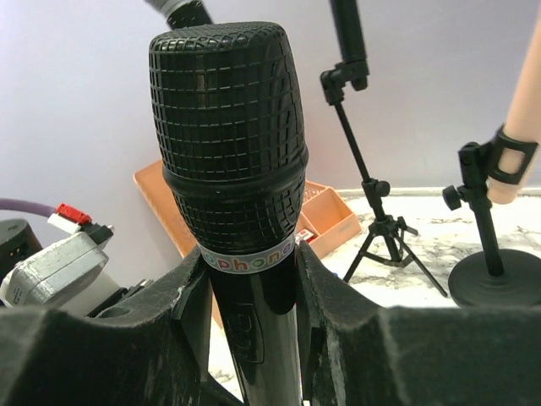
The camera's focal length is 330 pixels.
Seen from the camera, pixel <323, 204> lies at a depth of 67.9 centimetres.
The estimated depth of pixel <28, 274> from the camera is 16.5 centimetres.
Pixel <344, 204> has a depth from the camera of 65.5 centimetres.
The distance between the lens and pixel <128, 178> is 80.8 centimetres.
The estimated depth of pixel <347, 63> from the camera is 41.2 centimetres.
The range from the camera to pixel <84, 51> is 74.4 centimetres.
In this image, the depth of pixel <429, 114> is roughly 59.7 centimetres.
